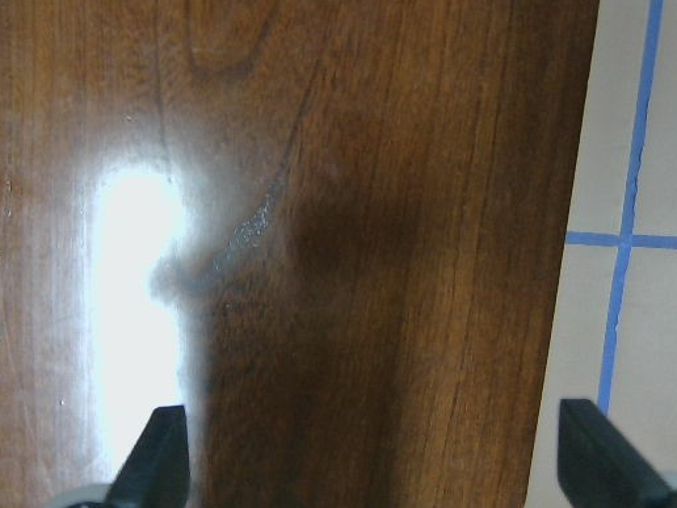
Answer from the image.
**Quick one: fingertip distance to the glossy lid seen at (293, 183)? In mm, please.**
116

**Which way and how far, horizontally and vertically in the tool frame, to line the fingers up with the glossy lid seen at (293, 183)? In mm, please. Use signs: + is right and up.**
(-24, 53)

